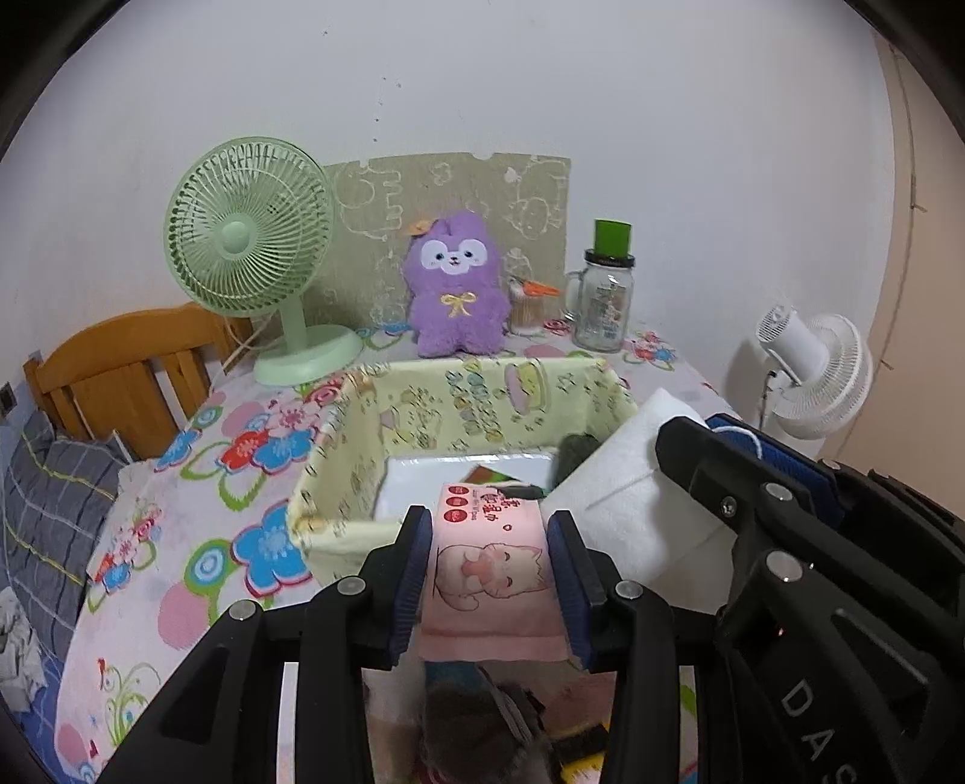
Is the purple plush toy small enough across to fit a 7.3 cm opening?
No
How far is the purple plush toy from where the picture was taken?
I'd estimate 46.6 cm.
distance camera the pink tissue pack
About 10.3 cm from the camera.
